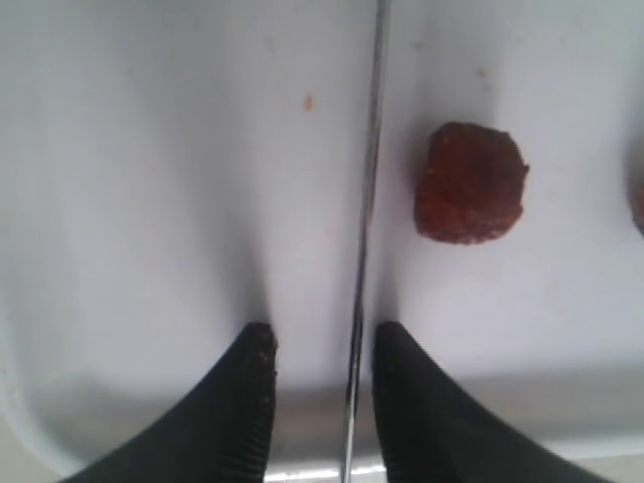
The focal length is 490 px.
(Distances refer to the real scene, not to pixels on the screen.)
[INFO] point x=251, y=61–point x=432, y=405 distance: 3.0in
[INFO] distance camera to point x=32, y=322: 4.6in
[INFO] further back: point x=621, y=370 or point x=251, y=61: point x=621, y=370
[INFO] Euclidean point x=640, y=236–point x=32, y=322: 5.7in
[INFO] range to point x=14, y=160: 4.2in
